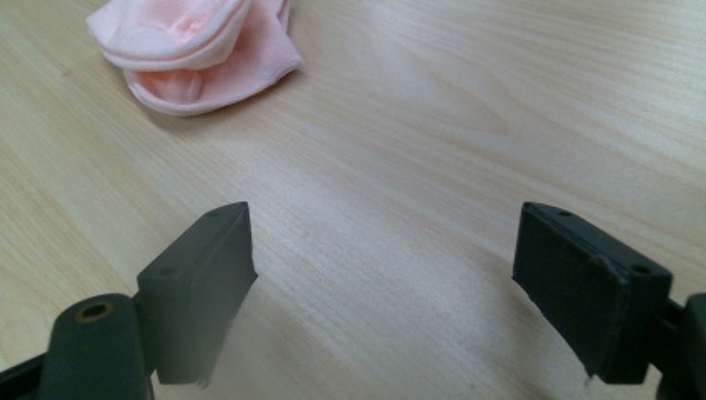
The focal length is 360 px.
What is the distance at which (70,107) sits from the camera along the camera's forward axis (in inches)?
7.00

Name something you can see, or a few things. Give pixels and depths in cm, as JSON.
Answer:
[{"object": "cloth", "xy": [195, 50], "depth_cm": 14.1}]

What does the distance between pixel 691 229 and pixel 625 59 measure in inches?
3.15

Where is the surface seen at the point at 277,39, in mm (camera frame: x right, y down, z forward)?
(-34, -75, 167)

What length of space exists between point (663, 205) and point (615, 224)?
1.8 centimetres

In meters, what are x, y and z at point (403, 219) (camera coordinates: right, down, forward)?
(0.018, 0.006, 0.127)

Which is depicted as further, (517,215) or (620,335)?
(517,215)

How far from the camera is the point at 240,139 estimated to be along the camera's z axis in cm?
15.3

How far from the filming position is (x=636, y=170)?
12.7 cm

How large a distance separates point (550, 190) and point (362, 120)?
0.076 metres

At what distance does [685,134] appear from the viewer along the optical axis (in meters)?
0.132

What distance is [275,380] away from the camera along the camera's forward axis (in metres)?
0.105

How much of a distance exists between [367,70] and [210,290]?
0.128 metres

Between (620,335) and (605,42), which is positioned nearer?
(620,335)

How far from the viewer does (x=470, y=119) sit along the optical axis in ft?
0.478

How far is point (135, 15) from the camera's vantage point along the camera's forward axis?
0.547 feet

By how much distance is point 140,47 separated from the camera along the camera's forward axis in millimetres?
150
